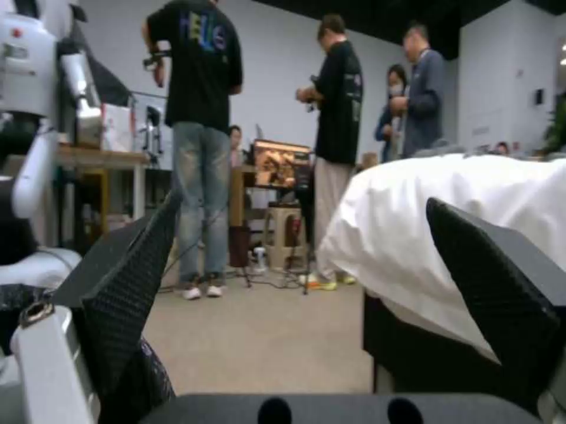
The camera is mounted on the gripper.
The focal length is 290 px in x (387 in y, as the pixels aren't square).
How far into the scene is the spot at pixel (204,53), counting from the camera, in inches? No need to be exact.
Looks like 61 inches.

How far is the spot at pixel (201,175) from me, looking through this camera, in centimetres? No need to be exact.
Estimated at 164 centimetres.

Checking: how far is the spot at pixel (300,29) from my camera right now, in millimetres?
Depth: 4473 millimetres.

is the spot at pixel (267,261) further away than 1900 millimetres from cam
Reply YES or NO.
YES

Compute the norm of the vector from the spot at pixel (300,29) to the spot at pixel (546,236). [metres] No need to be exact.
My estimate is 4.68 metres.

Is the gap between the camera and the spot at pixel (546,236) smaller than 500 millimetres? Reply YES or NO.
YES

